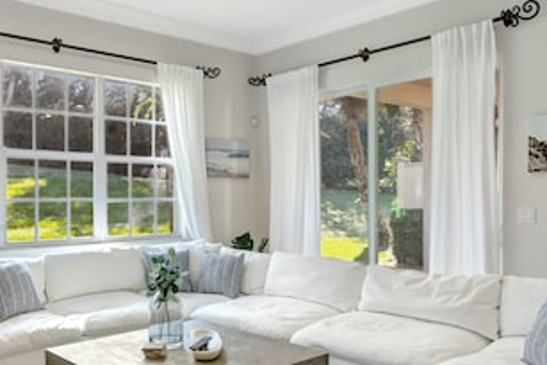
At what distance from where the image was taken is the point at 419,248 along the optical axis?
440 centimetres

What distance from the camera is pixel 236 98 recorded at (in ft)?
17.8

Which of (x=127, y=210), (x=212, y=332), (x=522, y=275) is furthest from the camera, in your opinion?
(x=127, y=210)

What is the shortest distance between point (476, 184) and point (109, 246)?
2.84 meters

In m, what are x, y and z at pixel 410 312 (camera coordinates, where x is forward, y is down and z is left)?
(3.31, 0.80, -0.81)

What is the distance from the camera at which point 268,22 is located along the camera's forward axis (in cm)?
492

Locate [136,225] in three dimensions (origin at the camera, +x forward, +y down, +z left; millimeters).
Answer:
(4629, 391, 1257)

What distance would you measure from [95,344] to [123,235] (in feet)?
6.53

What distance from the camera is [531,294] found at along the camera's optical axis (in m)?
3.01

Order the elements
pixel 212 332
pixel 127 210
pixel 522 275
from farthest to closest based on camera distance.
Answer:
pixel 127 210, pixel 522 275, pixel 212 332

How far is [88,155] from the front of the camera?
428cm

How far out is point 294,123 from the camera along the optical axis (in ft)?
16.6

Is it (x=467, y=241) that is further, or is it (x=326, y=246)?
(x=326, y=246)

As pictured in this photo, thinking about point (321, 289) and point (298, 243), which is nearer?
point (321, 289)

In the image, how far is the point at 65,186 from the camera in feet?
13.6

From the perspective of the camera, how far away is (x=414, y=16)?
14.2 feet

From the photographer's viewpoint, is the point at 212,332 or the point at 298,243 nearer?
the point at 212,332

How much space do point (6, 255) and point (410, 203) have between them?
321 cm

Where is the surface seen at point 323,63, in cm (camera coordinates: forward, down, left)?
(493, -108, -42)

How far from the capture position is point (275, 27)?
16.7ft

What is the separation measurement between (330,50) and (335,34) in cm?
14

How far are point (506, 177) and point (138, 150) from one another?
116 inches

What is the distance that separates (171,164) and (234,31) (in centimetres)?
145
